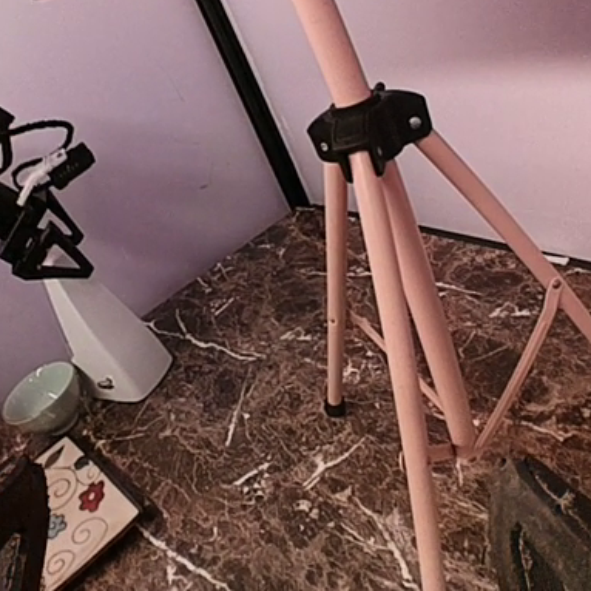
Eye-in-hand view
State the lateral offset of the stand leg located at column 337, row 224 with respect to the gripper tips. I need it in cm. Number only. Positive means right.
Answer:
4.0
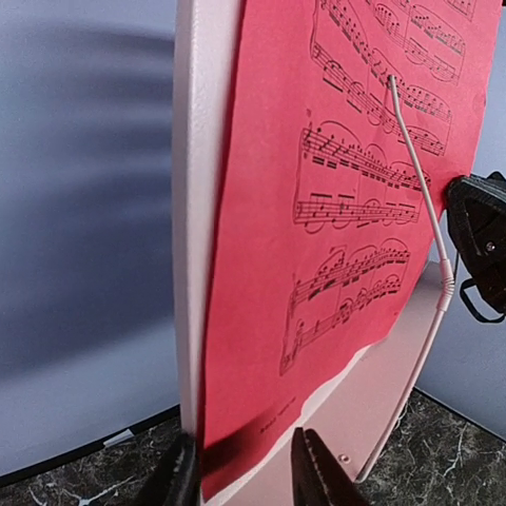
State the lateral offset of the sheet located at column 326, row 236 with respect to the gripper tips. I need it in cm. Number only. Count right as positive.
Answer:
2.8
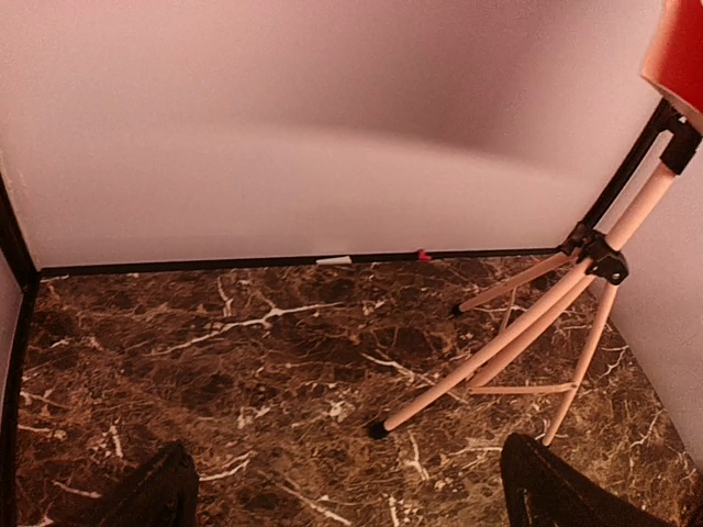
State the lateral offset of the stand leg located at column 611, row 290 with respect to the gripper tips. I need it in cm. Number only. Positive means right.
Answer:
25.8
